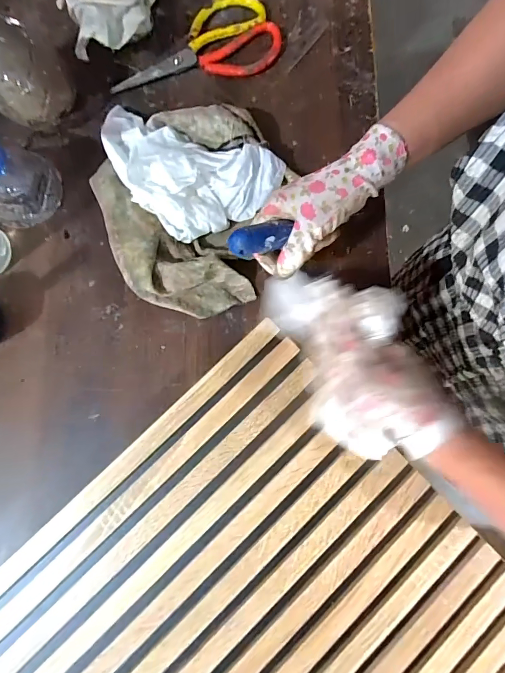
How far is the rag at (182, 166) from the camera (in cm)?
41.0
